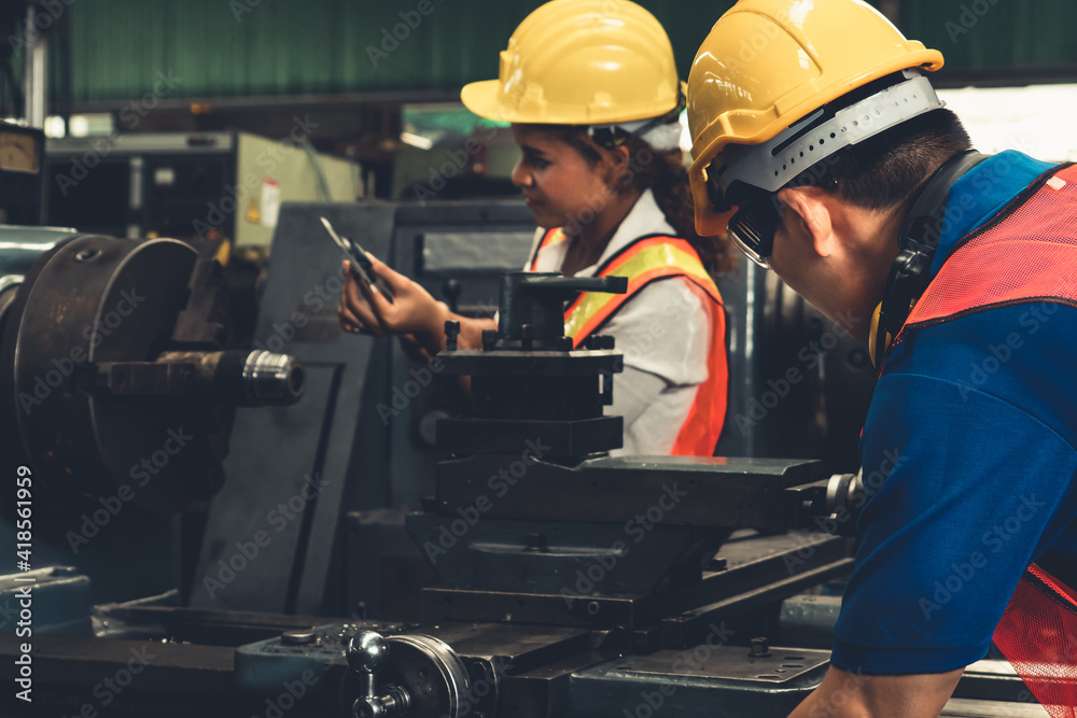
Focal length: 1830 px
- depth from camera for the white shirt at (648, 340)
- About 2.47 metres from the camera.
